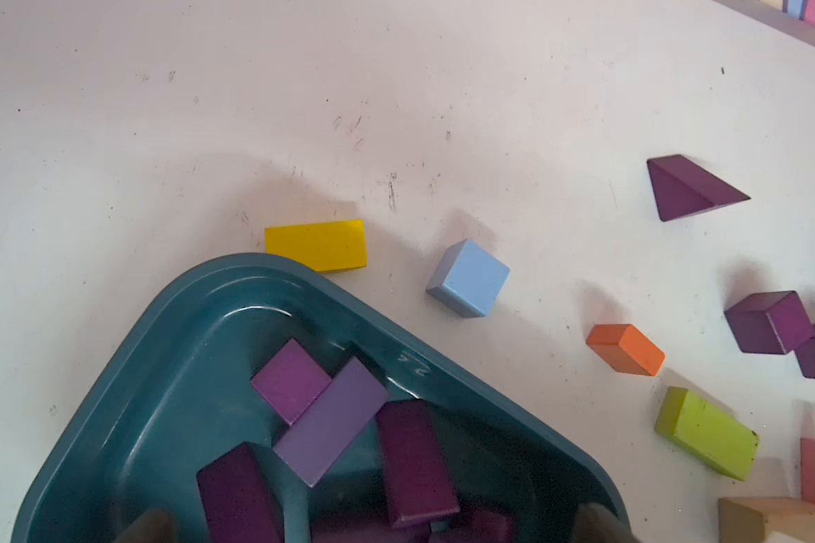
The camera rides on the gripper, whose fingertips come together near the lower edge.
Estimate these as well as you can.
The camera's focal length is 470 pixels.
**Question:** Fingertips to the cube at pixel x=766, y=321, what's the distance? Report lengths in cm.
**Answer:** 32.2 cm

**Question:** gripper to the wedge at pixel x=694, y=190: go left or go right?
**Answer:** right

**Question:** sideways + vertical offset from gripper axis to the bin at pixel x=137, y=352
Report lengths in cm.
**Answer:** left by 9.4 cm, down by 2.3 cm

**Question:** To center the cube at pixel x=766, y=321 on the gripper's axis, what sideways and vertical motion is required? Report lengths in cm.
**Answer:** right by 25.0 cm, down by 7.3 cm

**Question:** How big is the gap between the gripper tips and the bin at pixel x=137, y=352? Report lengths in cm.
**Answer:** 13.2 cm

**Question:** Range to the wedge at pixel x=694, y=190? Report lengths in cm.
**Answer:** 29.2 cm

